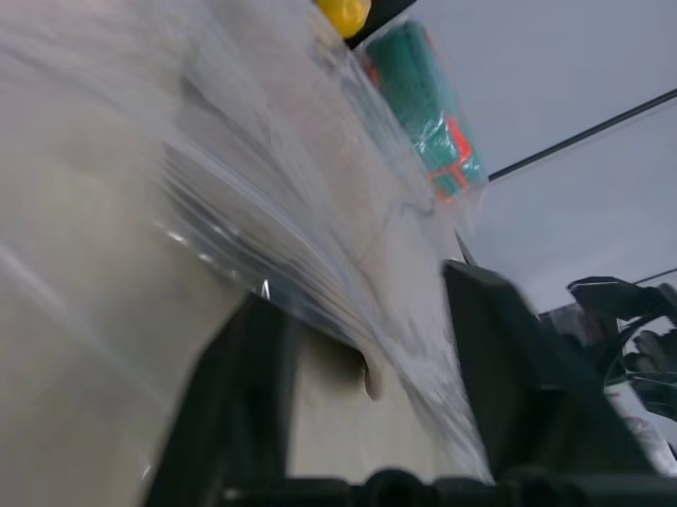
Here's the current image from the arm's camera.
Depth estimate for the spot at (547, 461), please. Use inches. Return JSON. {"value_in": 3.4}
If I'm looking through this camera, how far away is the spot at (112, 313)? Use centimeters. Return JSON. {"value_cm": 12.1}
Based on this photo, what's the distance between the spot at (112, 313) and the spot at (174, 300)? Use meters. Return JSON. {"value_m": 0.018}
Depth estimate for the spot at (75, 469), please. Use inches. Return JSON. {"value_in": 4.1}
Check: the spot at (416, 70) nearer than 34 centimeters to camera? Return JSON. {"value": false}
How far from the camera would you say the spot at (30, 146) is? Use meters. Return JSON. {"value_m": 0.127}
